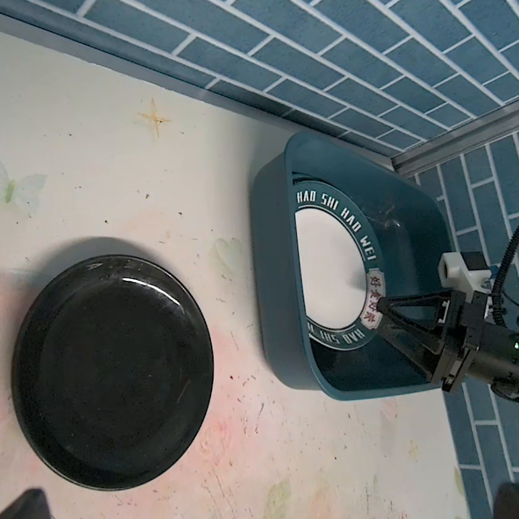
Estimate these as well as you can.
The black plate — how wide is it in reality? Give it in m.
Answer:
0.146 m
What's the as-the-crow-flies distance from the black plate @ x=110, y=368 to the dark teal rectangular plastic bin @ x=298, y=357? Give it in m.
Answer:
0.151 m
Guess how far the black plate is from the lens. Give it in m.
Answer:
0.323 m
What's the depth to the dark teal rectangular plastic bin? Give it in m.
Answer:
0.384 m
